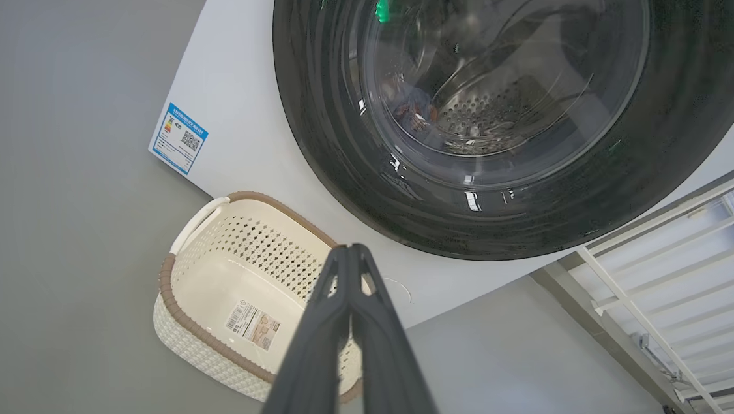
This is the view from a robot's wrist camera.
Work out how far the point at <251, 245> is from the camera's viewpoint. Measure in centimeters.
approx. 51.3 cm

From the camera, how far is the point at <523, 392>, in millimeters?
approx. 900 mm

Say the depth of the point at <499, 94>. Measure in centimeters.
approx. 37.6 cm

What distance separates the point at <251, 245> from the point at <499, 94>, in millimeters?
approx. 420 mm

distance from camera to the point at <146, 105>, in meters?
approx. 0.561 m

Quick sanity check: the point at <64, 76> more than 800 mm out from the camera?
no

